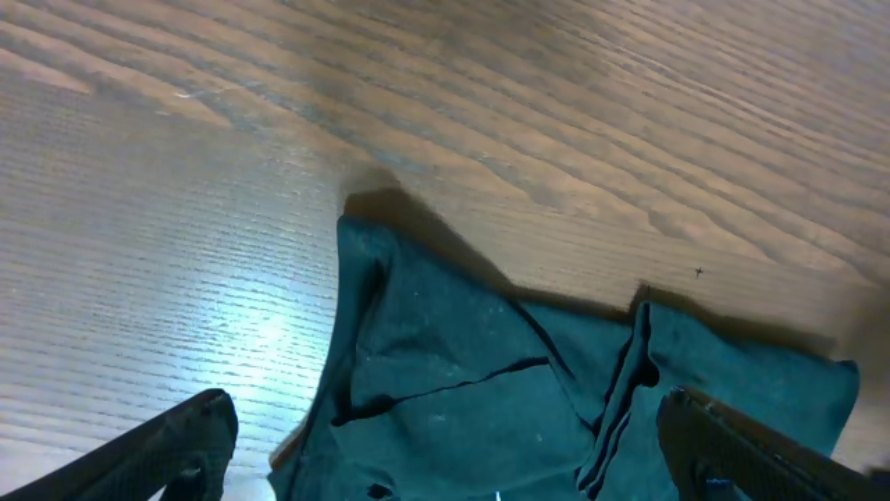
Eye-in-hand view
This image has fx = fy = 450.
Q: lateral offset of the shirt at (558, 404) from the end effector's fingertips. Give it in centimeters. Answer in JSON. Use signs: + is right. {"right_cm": 6.5}
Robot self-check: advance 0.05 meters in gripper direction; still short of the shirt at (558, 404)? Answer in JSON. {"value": true}
